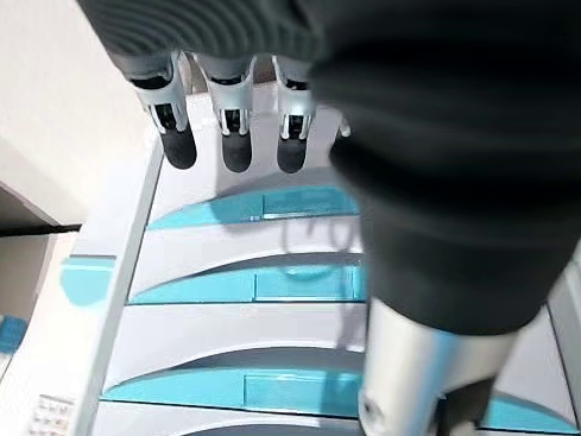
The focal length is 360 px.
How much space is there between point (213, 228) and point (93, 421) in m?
0.25

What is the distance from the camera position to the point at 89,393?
0.35m

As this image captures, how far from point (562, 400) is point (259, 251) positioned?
0.29 m

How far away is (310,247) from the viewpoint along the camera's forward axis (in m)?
0.40

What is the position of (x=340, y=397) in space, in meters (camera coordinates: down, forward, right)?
(0.152, 0.299, 0.042)

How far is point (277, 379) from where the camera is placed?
1.041 ft

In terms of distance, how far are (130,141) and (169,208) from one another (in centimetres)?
55.7

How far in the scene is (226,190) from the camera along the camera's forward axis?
1.590 ft

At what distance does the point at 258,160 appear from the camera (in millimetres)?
502

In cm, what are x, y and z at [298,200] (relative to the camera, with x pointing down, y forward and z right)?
(-2.1, 44.1, 0.8)

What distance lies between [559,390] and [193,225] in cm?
39.3

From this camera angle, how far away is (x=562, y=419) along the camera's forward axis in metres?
0.27

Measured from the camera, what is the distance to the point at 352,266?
0.37 m

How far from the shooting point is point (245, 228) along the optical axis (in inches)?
17.10

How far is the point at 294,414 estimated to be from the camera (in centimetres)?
29.7

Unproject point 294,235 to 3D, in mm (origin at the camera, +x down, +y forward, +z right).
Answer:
(19, 411, 3)

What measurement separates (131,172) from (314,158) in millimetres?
370

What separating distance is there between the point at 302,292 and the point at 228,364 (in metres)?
0.10
